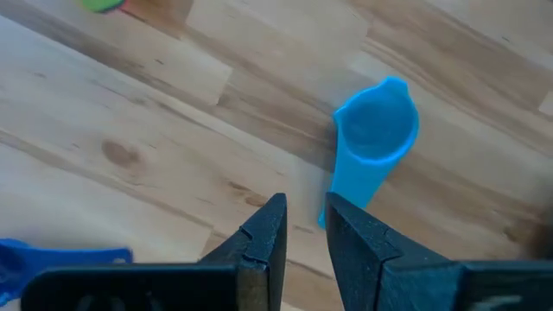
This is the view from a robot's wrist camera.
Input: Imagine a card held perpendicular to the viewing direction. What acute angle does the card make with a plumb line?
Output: 81°.
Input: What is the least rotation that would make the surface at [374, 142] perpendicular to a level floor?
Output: 85°.
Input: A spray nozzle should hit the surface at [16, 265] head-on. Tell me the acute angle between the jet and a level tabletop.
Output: 74°.
